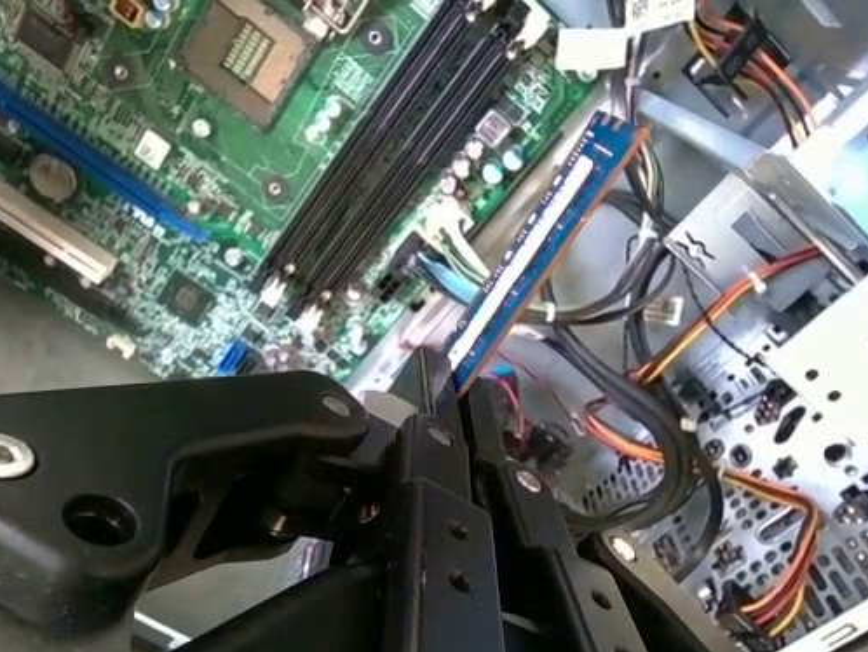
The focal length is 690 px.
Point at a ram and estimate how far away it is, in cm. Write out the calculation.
Location: (527, 262)
Edge pixels: (453, 366), (621, 120)
Size in the image = √((621 − 453)² + (366 − 120)²) = 298 px
True size ≈ 6.1 cm
Depth = focal length × true size / size in the image = 690 × 6.1 / 298 = 14.1 cm
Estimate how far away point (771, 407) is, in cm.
31.0
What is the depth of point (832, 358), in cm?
17.9
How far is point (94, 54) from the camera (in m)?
0.28
